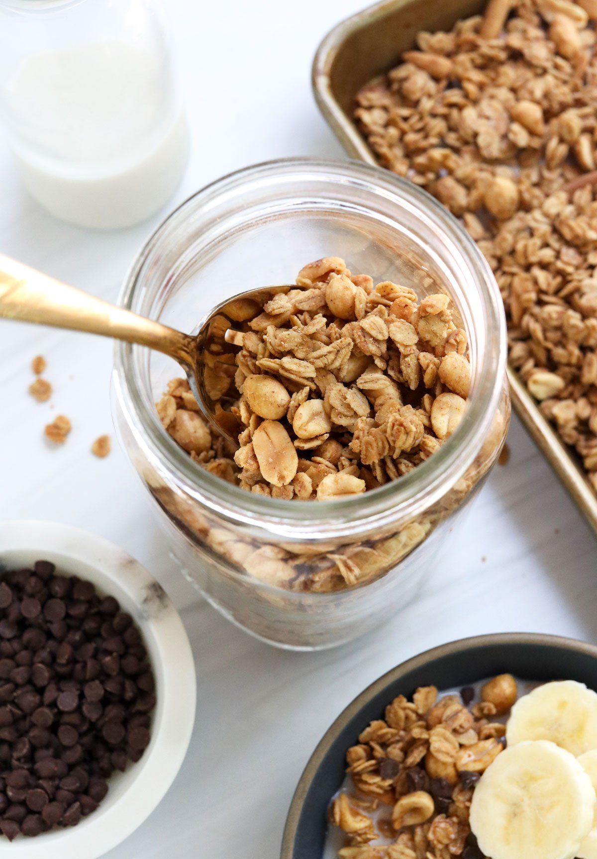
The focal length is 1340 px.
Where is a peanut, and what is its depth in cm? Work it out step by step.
Location: (275, 452)
Edge pixels: (265, 420), (284, 485)
Size in the image = sqrt((284 - 265)^2 + (485 - 420)^2) = 68 px
Actual size ≈ 1.6 cm
Depth = focal length * actual size / size in the image = 1340 * 1.6 / 68 = 31.5 cm
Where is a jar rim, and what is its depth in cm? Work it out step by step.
Location: (344, 508)
Edge pixels: (213, 511), (453, 219)
Size in the image = sqrt((453 - 213)^2 + (511 - 219)^2) = 378 px
Actual size ≈ 8.1 cm
Depth = focal length * actual size / size in the image = 1340 * 8.1 / 378 = 28.7 cm
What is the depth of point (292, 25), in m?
0.436
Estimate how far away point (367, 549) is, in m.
0.297
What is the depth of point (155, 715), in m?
0.349
